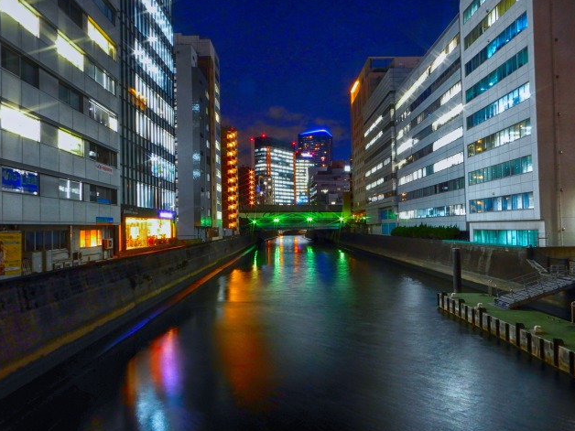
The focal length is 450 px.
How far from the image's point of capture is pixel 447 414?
39.6 ft

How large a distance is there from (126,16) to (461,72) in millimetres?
45624

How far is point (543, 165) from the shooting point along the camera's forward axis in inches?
1652

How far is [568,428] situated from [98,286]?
1769cm

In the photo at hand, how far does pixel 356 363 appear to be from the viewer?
16.5 m

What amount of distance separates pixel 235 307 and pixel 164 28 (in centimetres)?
6301

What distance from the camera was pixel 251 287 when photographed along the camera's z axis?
3843 centimetres

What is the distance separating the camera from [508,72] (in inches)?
1842

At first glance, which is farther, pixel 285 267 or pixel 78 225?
pixel 285 267

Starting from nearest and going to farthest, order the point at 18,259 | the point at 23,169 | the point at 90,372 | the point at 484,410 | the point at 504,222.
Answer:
1. the point at 484,410
2. the point at 90,372
3. the point at 18,259
4. the point at 23,169
5. the point at 504,222

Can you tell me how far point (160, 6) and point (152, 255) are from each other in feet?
195

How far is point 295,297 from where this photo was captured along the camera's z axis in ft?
108

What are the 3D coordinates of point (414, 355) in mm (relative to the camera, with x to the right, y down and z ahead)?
(4987, 5511, 17600)

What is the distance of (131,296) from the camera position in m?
24.1

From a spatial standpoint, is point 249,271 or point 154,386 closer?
point 154,386

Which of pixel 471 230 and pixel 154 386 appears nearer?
pixel 154 386

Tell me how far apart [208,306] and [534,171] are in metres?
33.2

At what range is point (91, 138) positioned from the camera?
4236 cm

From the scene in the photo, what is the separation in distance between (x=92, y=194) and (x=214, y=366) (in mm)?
33229

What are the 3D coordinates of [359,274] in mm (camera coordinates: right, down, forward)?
(7822, 6482, 48691)

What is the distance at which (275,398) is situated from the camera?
43.2 ft

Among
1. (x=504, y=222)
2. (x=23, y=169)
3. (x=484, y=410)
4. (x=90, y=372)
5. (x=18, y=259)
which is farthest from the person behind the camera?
(x=504, y=222)

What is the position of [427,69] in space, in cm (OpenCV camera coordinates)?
(2347, -2461, 7507)
